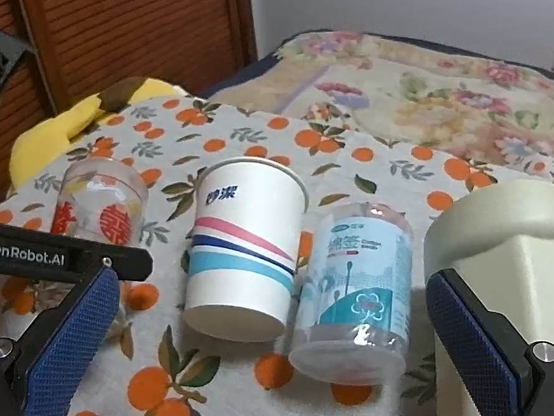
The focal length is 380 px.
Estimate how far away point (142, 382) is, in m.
0.174
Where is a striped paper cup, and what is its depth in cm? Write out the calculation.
Pixel: (251, 200)
Opposite edges: (237, 340), (256, 158)
Size in pixels = sqrt((256 - 237)^2 + (340 - 158)^2) = 183 px
True size ≈ 9.9 cm
Depth = focal length * true size / size in pixels = 380 * 9.9 / 183 = 20.6 cm
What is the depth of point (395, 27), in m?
1.951
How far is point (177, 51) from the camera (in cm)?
103.3
